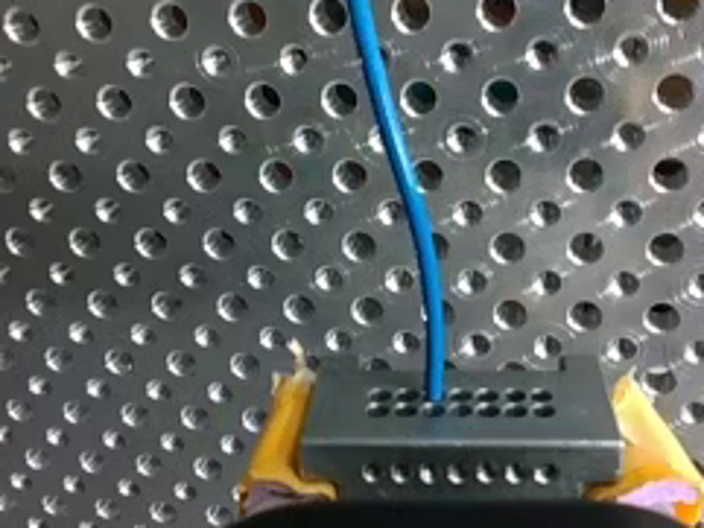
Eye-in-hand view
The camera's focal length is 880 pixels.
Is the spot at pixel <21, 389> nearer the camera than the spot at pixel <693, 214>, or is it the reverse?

the spot at pixel <693, 214>

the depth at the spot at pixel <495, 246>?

9.0 inches

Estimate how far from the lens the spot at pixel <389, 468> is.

4.7 inches

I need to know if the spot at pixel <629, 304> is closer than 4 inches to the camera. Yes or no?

no

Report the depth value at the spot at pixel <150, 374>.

10.9 inches

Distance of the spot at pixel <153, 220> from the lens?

9.9 inches

